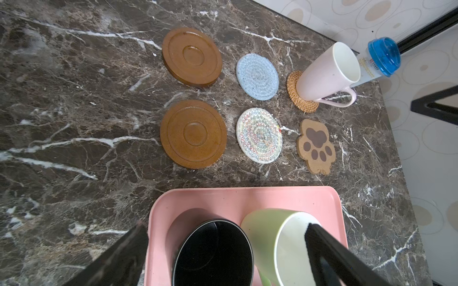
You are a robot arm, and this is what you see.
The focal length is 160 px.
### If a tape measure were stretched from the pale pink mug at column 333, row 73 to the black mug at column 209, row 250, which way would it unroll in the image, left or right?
Left

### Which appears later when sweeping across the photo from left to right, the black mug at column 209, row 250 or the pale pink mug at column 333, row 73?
The pale pink mug

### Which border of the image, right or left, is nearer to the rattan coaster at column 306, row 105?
Right

